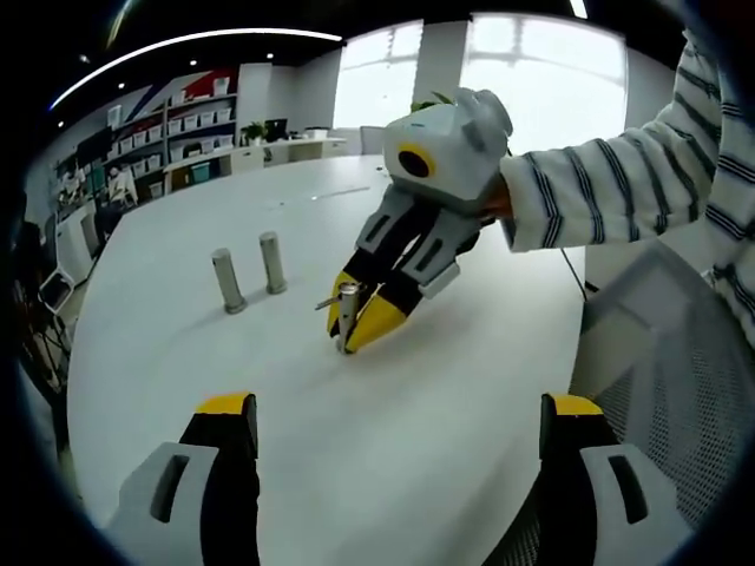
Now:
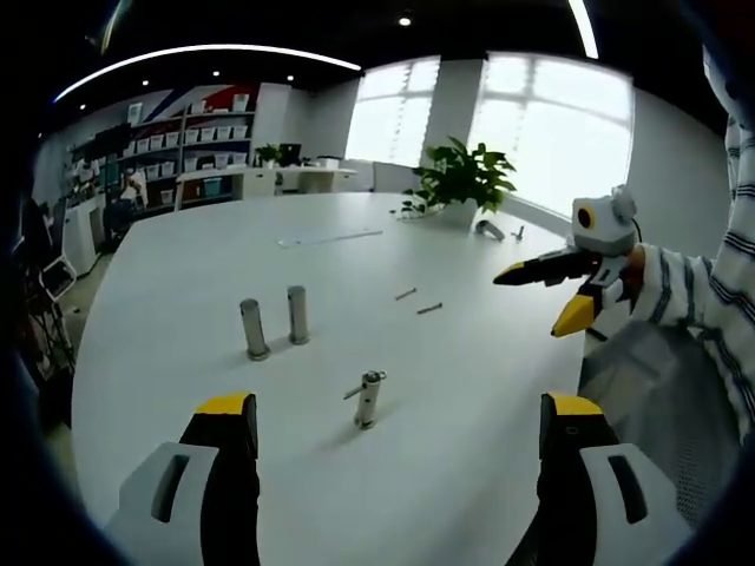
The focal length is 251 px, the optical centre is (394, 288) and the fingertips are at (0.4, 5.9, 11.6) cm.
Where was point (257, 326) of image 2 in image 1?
[231, 278]
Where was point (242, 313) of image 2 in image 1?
[214, 264]
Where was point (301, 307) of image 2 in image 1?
[275, 254]
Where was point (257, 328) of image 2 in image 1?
[232, 280]
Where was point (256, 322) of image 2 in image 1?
[230, 274]
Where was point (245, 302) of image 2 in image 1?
[217, 252]
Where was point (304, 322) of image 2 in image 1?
[280, 270]
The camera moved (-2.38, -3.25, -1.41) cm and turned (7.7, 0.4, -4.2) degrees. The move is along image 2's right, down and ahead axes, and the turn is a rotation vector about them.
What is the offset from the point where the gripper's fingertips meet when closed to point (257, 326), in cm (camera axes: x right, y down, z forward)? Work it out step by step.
In image 1: (231, 278)
Lens distortion: too large to triangulate
Estimated depth ≈ 21.4 cm
Right of the camera ≈ -13.2 cm
Down from the camera ≈ 3.6 cm
Offset = (right, down, depth) - fingertips = (-13.2, 3.6, 21.4) - (0.4, 5.9, 11.6) = (-13.6, -2.3, 9.8) cm
Would the fingertips close on that exact spot? no
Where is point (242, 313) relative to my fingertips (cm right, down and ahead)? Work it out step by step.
In image 1: (214, 264)
Lens distortion: too large to triangulate
Estimated depth ≈ 20.1 cm
Right of the camera ≈ -14.1 cm
Down from the camera ≈ 2.3 cm
Offset = (right, down, depth) - fingertips = (-14.1, 2.3, 20.1) - (0.4, 5.9, 11.6) = (-14.5, -3.6, 8.5) cm
Would the fingertips close on that exact spot? no
